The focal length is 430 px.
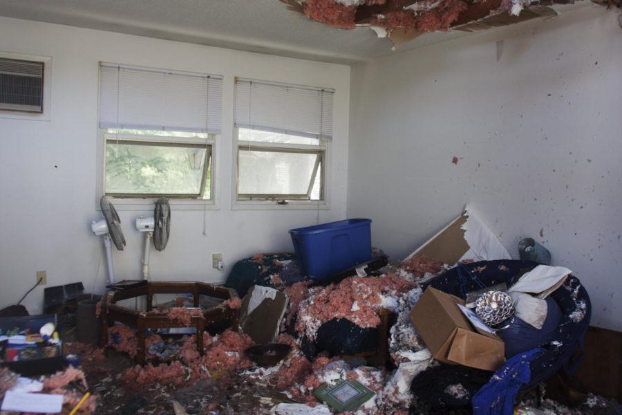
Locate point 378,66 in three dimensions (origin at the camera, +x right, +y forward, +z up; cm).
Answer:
(73, 468, 153)

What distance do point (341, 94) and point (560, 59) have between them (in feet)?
8.07

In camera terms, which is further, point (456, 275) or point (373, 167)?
point (373, 167)

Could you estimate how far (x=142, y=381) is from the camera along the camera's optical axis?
9.72ft

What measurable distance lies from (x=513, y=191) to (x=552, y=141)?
0.46 m

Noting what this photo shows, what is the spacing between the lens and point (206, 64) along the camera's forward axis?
4.37 metres

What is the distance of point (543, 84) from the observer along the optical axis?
314cm

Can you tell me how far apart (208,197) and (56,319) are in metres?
2.36

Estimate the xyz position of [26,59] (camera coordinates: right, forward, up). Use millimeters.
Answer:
(-2476, 3752, 1291)

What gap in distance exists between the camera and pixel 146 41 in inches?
163

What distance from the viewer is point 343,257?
383 cm

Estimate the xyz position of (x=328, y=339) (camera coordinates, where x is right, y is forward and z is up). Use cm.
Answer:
(13, 309, -95)

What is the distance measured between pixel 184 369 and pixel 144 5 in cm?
282

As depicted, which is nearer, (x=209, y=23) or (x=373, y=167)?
(x=209, y=23)

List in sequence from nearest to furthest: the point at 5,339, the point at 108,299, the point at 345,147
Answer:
the point at 5,339
the point at 108,299
the point at 345,147

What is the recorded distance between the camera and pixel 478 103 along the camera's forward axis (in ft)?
11.9

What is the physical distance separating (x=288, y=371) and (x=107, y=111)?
286cm

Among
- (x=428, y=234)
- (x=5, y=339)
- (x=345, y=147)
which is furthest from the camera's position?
(x=345, y=147)

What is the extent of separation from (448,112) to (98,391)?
11.6 ft

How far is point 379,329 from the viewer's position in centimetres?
308

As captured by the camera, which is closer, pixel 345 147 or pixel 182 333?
pixel 182 333

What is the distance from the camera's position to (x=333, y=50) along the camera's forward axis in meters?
4.40

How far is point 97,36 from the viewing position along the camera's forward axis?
13.0 feet
